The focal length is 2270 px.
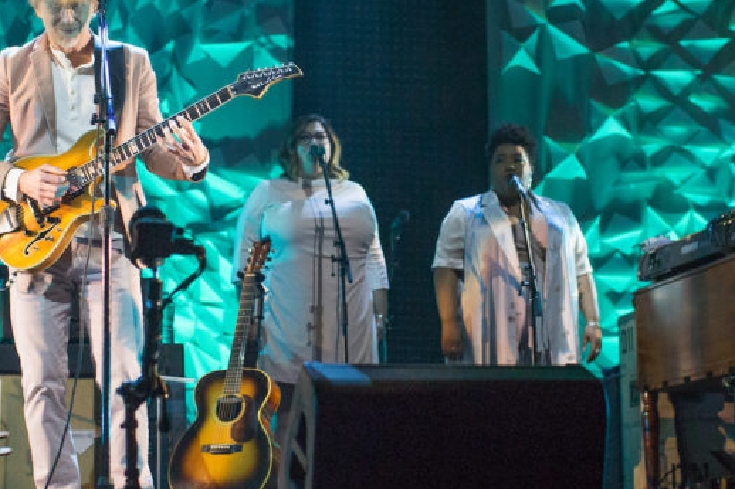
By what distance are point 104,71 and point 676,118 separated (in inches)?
255

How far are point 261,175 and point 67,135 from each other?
167 inches

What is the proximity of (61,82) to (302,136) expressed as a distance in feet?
7.26

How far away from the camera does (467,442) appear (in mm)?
5645

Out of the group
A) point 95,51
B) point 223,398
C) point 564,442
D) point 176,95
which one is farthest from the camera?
point 176,95

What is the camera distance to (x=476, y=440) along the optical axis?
18.5 ft

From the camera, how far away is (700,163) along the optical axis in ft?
44.1

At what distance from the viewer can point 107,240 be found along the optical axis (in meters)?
7.13

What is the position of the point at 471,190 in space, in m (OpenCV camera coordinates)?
(0.60, -0.31, 13.09)

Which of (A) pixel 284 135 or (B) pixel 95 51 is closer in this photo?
(B) pixel 95 51

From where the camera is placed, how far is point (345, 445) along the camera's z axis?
217 inches

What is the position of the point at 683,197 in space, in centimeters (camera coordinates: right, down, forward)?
(186, -28, 1336)

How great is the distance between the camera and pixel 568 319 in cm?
1003

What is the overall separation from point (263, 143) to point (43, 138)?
4227 millimetres

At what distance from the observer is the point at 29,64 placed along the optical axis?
8.74 meters

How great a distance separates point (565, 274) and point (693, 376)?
1.27 metres

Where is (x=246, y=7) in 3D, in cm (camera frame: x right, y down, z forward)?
(-69, -136, 1294)

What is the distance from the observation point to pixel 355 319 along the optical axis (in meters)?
10.4

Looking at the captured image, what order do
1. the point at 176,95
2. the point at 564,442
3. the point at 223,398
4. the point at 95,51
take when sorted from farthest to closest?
the point at 176,95 > the point at 223,398 > the point at 95,51 > the point at 564,442

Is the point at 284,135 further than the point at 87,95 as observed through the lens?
Yes

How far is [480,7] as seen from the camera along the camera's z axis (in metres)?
13.6

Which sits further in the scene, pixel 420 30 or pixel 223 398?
pixel 420 30

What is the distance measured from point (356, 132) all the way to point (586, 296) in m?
2.70
